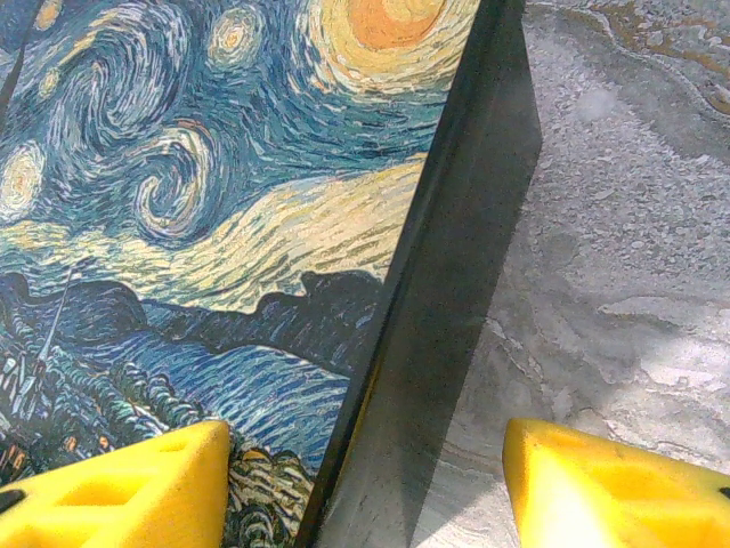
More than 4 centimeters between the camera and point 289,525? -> Yes
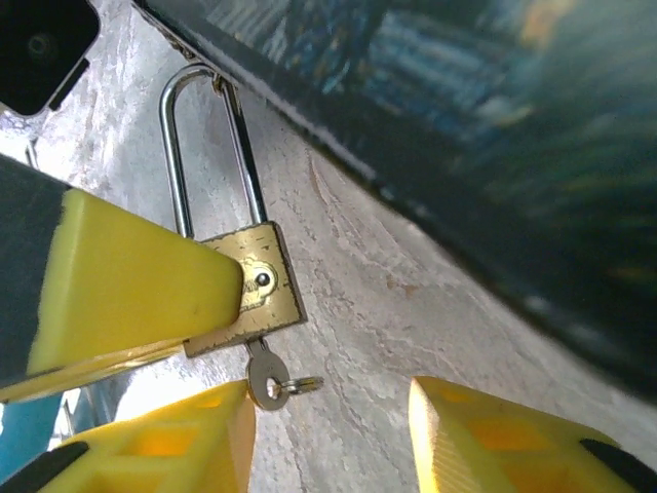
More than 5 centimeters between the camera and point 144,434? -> Yes
